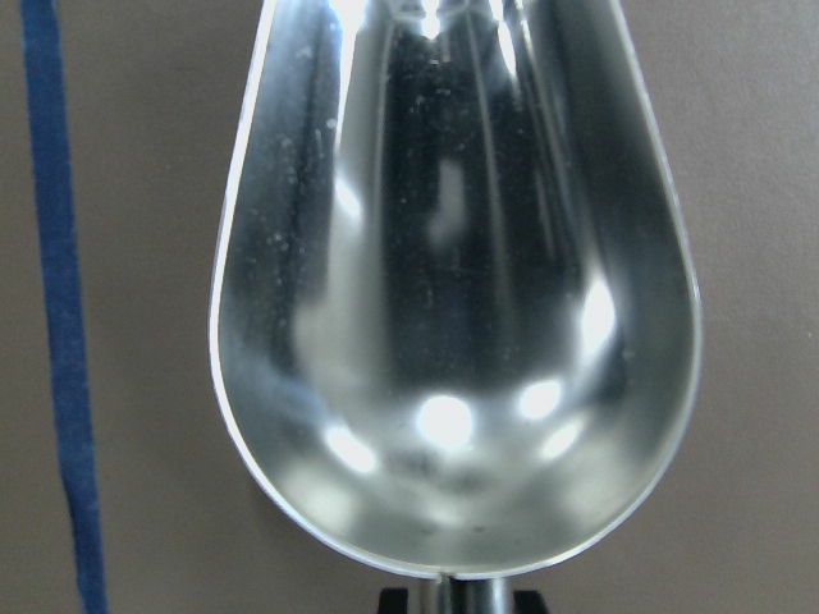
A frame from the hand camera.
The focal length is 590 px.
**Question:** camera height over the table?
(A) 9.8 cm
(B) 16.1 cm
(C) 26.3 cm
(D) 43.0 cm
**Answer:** B

